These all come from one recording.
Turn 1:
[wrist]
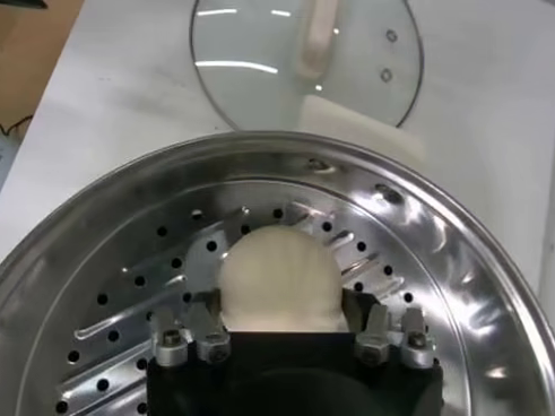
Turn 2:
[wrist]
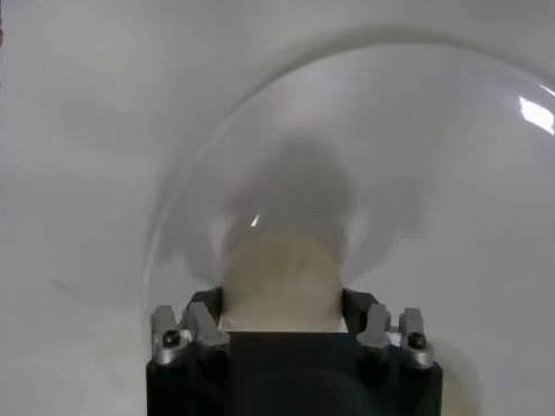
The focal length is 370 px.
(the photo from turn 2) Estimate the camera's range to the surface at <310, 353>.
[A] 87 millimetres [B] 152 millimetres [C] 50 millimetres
B
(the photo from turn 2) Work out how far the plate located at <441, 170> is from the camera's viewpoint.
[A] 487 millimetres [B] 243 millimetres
B
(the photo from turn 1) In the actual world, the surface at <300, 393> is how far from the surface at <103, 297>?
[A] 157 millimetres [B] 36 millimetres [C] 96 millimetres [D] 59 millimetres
A
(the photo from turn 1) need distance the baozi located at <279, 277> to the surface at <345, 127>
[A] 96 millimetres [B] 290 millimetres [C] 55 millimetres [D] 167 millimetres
A
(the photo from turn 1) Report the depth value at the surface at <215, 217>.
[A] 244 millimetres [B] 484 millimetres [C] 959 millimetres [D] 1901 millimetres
A
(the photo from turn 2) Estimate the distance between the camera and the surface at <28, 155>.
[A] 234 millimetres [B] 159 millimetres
A
